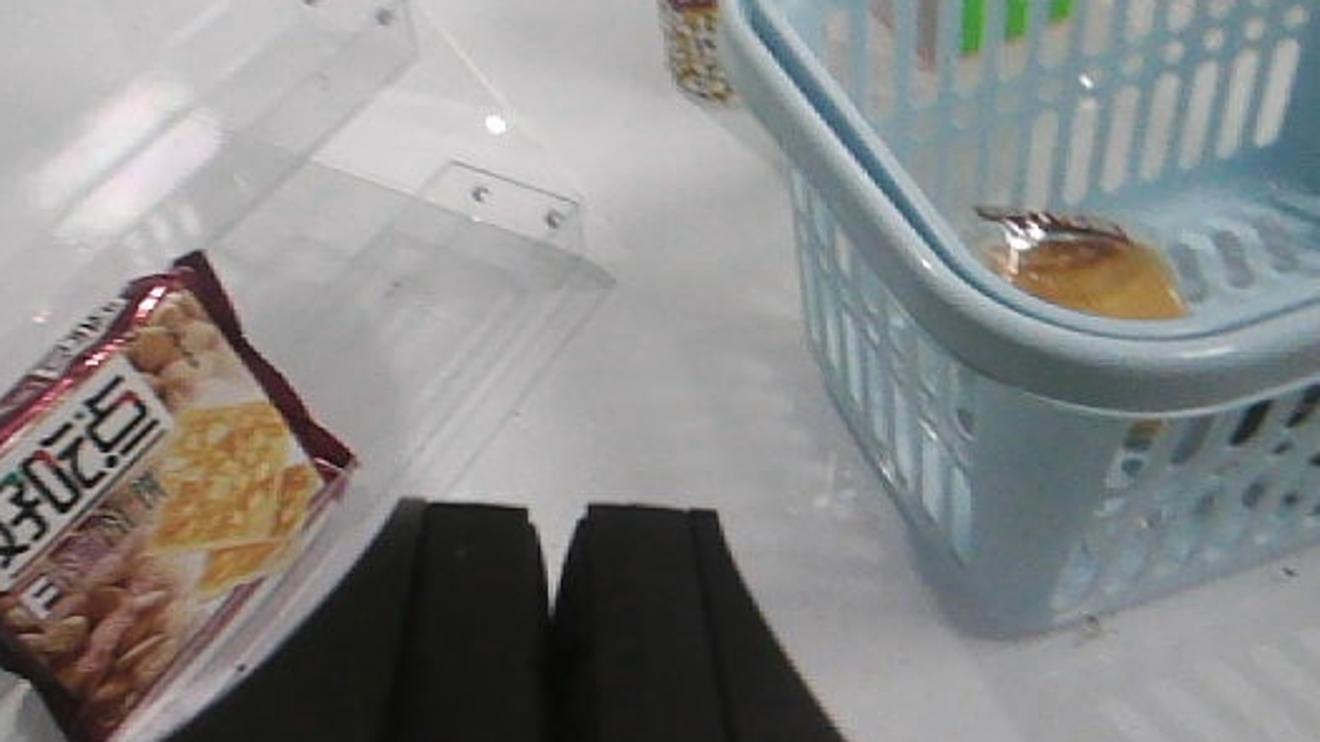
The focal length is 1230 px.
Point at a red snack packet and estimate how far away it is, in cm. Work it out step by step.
Position in the image: (149, 476)
Opposite edges: (18, 383), (233, 612)
Size in pixels = √((233 - 18)² + (612 - 383)²) = 314 px
Actual size ≈ 11.8 cm
Distance from the camera = focal length × actual size / size in pixels = 1230 × 11.8 / 314 = 46.2 cm
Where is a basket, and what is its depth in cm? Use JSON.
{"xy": [1105, 23], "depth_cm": 49.3}
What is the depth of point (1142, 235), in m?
0.560
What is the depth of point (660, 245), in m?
0.611
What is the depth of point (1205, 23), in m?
0.506
